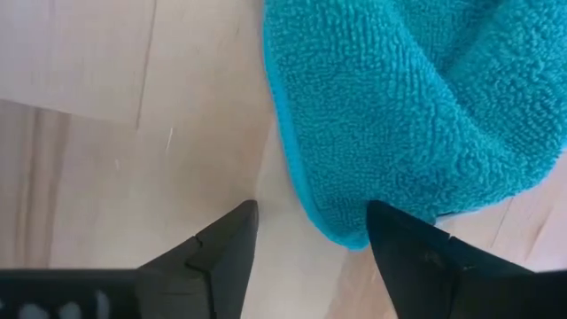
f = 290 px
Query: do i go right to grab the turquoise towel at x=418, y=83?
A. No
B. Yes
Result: B
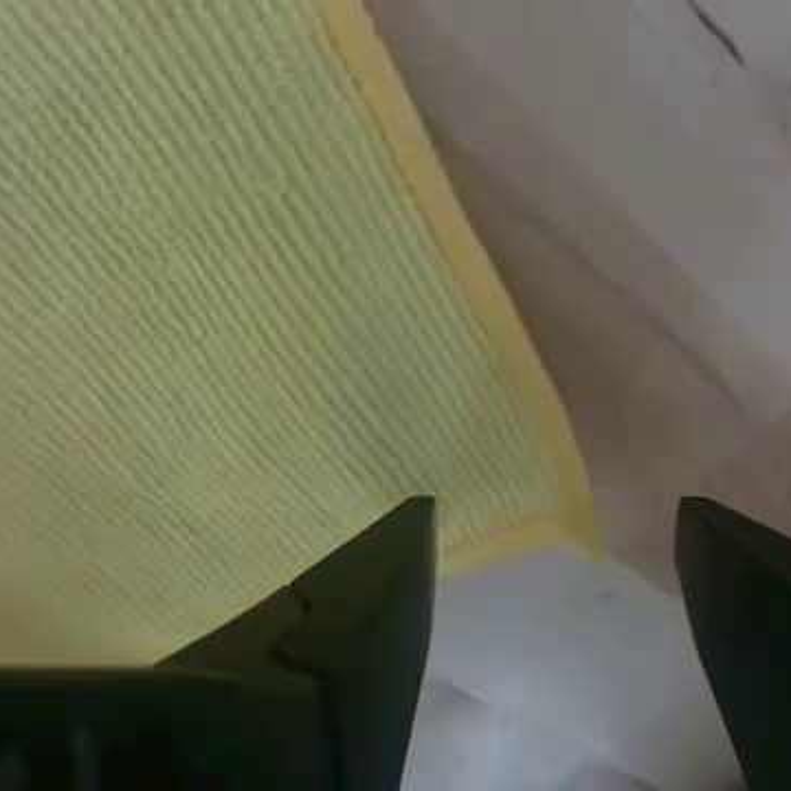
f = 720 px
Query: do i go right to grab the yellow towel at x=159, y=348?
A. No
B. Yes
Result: A
